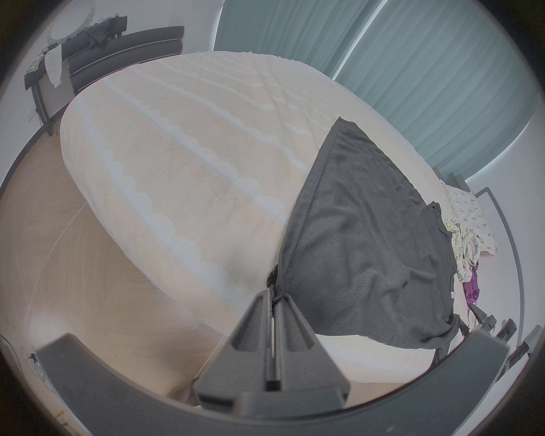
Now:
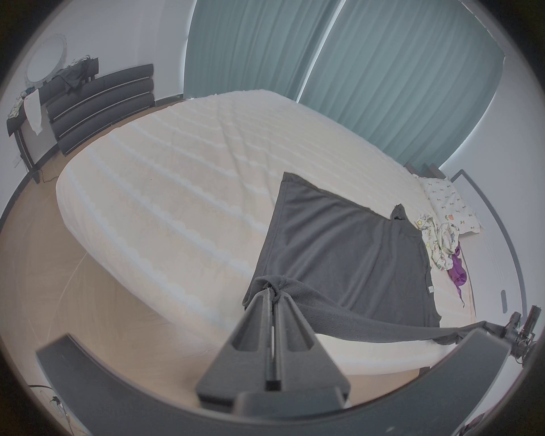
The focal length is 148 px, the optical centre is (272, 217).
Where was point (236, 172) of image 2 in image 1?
[273, 107]
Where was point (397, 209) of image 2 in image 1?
[433, 203]
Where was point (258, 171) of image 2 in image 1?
[299, 114]
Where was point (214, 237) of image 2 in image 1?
[237, 161]
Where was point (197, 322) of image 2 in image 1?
[186, 285]
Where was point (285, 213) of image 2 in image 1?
[332, 158]
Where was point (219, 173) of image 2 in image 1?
[253, 104]
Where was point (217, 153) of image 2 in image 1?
[251, 90]
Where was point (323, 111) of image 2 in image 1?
[358, 95]
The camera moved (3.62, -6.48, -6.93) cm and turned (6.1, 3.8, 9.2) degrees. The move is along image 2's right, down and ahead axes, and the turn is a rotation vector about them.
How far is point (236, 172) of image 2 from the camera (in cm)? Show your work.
Same point in image 1: (273, 107)
Lens distortion: too large to triangulate
Estimated depth ≈ 30.7 cm
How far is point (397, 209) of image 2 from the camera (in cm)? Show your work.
Same point in image 1: (433, 203)
Lens distortion: too large to triangulate
Estimated depth ≈ 45.6 cm
